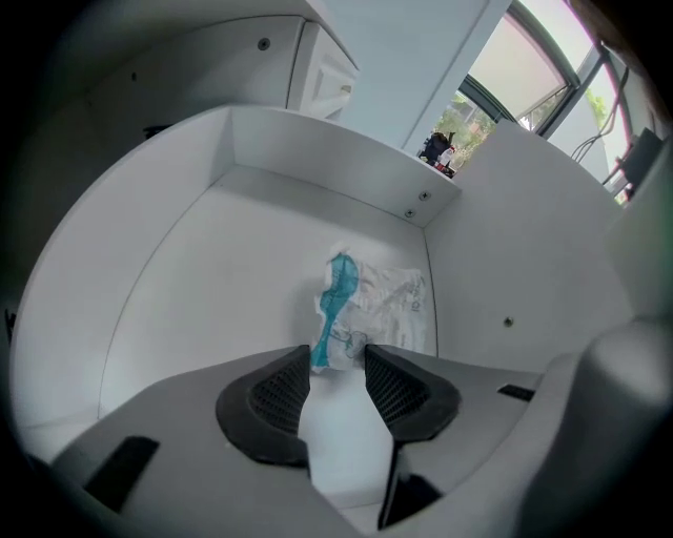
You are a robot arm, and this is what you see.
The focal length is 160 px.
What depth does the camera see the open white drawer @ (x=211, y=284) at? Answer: 0.102 m.
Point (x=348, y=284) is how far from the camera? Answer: 0.105 m.
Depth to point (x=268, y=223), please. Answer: 0.135 m.
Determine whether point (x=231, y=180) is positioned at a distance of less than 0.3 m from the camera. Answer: Yes.
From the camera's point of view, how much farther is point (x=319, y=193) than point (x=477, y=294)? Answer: 0.054 m.
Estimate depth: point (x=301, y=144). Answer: 0.137 m.
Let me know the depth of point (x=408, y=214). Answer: 0.187 m.
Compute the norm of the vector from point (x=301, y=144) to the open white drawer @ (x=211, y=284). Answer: 0.155 m.
